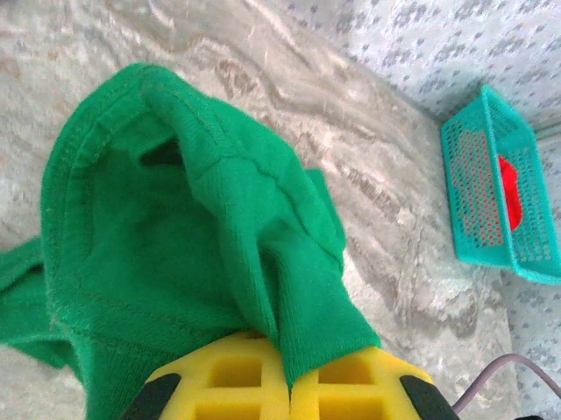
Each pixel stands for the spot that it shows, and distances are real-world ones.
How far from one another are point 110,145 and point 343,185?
402mm

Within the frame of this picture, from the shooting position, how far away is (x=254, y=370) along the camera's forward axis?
7.1 cm

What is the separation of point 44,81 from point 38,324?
0.624ft

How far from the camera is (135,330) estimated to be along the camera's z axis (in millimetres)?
85

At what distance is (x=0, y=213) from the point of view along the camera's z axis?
0.239m

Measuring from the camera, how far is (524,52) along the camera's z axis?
0.567 meters

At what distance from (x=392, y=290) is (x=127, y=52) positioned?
17.23 inches

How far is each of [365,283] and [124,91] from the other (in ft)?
1.378

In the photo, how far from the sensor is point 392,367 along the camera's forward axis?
0.215ft

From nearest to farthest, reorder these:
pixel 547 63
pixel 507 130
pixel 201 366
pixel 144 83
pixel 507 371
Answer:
pixel 201 366, pixel 144 83, pixel 547 63, pixel 507 371, pixel 507 130

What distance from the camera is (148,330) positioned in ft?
0.280

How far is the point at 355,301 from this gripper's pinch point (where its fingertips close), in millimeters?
368

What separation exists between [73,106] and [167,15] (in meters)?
0.152

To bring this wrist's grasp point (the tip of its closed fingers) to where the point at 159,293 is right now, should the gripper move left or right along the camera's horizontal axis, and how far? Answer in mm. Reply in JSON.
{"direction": "left", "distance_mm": 35}

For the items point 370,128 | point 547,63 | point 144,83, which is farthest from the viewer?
point 547,63

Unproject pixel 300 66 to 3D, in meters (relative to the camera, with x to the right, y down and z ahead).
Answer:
(0.021, -0.201, 0.477)

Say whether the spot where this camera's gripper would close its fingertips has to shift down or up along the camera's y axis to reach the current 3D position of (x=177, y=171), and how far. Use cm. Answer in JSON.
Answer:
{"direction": "up", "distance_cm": 4.6}

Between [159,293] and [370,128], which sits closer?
[159,293]

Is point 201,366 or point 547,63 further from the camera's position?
point 547,63

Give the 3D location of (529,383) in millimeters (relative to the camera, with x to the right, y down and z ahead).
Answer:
(503, 356, 698)

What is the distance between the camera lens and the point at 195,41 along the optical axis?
37.5cm

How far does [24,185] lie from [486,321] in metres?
0.740

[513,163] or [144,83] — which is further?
[513,163]

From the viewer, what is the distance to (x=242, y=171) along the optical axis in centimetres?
8.8

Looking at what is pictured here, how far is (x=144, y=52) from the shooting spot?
33.4 cm

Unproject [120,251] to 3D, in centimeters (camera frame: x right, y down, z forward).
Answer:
(-4.6, 1.1, 9.5)

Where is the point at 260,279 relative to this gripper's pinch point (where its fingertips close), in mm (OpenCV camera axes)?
(-7, -19, -14)
